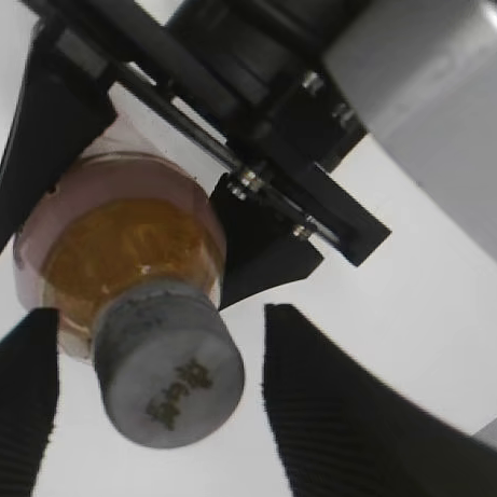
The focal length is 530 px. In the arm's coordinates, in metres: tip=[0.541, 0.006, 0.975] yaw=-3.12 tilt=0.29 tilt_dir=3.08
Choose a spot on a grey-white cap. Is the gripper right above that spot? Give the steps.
Grey-white cap: at (168, 362)
Spot straight below the gripper: (165, 349)
Gap right in the image ≈ -0.005 m
Gap up in the image ≈ 0.012 m (measured in the arm's xy plane; from this camera angle, the point appears below the landing spot)
Image right, in the arm's axes = (cos(yaw), sin(yaw)) = (cos(-3.12), sin(-3.12)) = (-1.000, -0.022)
Image up, in the arm's axes = (-sin(yaw), cos(yaw)) = (0.022, -1.000)
Move = gap right × image right + gap up × image up = -0.005 × (-1.000, -0.022) + 0.012 × (0.022, -1.000) = (0.005, -0.012) m
Target = tip + move = (0.541, 0.006) + (0.005, -0.012) = (0.546, -0.006) m
Distance to move = √(0.005² + (-0.012)²) = 0.013 m
Lined up (within 0.02 m)? 0.013 < 0.02, so yes
